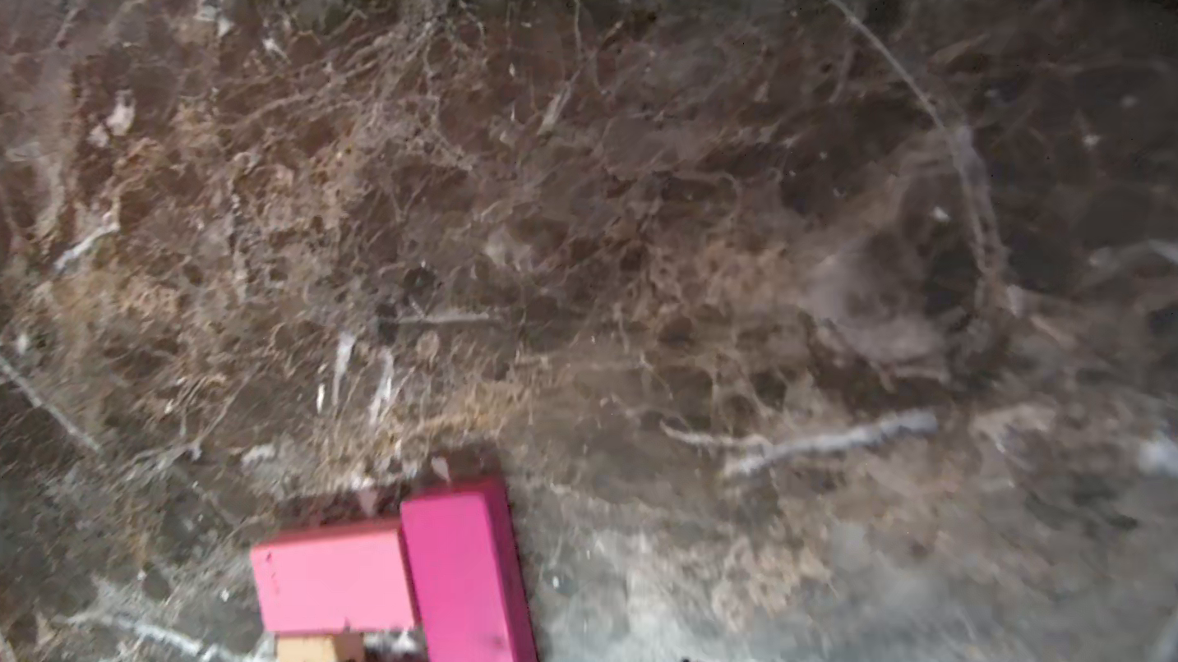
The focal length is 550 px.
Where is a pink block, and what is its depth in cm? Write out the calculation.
Position in the image: (459, 539)
Edge pixels: (420, 612), (524, 592)
Size in pixels = √((524 − 420)² + (612 − 592)²) = 106 px
Real size ≈ 3.2 cm
Depth = focal length × real size / size in pixels = 550 × 3.2 / 106 = 16.6 cm
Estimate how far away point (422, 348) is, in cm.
17.4
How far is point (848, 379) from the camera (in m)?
0.133
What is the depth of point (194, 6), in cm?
19.3
